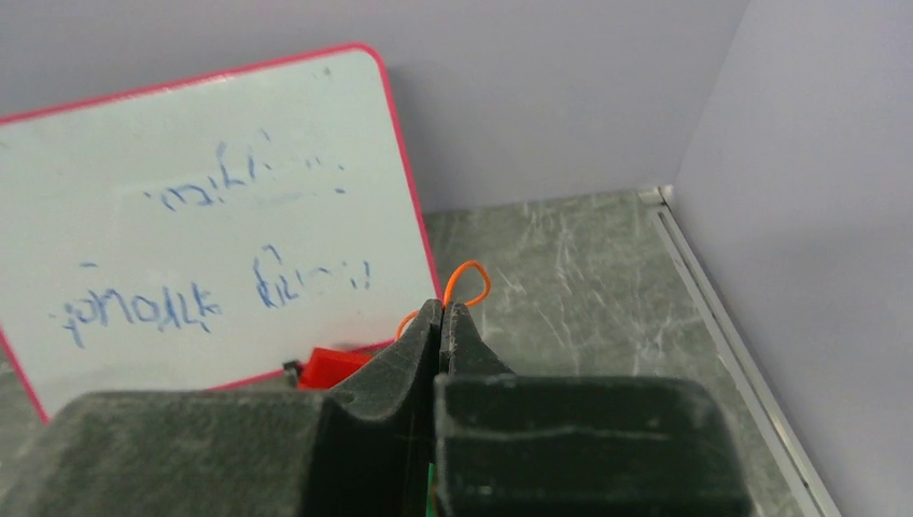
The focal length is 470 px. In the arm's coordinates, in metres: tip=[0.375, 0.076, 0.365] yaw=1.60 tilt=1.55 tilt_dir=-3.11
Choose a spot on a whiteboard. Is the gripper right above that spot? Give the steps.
Whiteboard: pixel (213, 250)
Where the gripper would land: below the image
Offset right in the image ≈ -0.250 m
Offset up in the image ≈ 0.208 m
Image right, in the arm's axes = (cos(yaw), sin(yaw)) = (cos(1.60), sin(1.60)) = (-0.029, 1.000)
Image up, in the arm's axes = (-sin(yaw), cos(yaw)) = (-1.000, -0.029)
Move = offset right × image right + offset up × image up = -0.250 × (-0.029, 1.000) + 0.208 × (-1.000, -0.029) = (-0.201, -0.256) m
Target = tip + move = (0.375, 0.076) + (-0.201, -0.256) = (0.174, -0.180) m
Distance to move = √((-0.201)² + (-0.256)²) = 0.325 m
Lined up (within 0.02 m)? 0.325 ≥ 0.02, so no
